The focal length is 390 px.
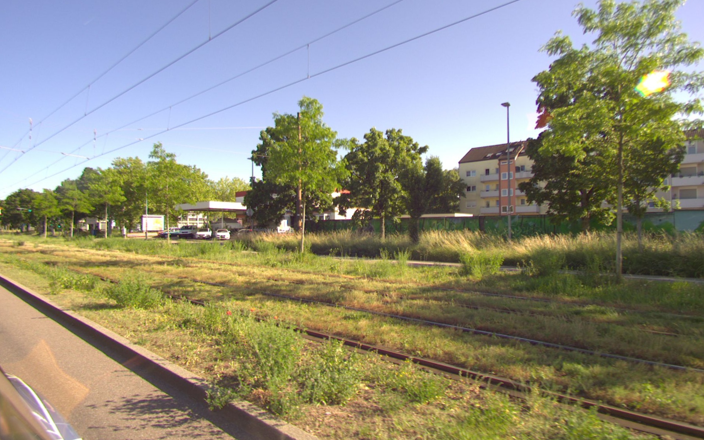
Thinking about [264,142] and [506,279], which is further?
[264,142]

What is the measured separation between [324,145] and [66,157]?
17736mm

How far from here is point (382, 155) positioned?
101 ft

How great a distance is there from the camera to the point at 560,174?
75.6ft

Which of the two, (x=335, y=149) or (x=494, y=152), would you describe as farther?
(x=494, y=152)

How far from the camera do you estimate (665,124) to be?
26.3 ft

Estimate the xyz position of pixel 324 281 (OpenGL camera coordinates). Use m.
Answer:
(-0.80, -1.74, -11.27)

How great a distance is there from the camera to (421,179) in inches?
815

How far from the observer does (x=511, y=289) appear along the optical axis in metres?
9.10

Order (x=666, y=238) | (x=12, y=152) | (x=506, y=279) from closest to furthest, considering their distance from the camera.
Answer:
(x=506, y=279) < (x=12, y=152) < (x=666, y=238)

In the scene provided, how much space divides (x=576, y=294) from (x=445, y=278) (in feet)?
12.0

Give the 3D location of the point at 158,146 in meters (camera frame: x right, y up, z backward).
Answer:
(-11.26, 4.20, -22.33)

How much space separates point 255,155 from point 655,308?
34137 mm

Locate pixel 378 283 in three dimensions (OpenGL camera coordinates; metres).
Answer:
(0.73, -1.67, -10.50)

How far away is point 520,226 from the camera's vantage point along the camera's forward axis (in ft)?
90.1

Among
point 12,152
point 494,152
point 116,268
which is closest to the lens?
point 116,268

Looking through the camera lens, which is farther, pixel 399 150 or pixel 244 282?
pixel 399 150

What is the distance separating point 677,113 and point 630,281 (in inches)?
130

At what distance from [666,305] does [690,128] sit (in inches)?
145

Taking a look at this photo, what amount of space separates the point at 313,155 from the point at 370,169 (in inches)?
683

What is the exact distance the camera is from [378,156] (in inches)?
1135

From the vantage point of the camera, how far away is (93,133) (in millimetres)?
23644

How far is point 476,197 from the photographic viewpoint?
69.9 m
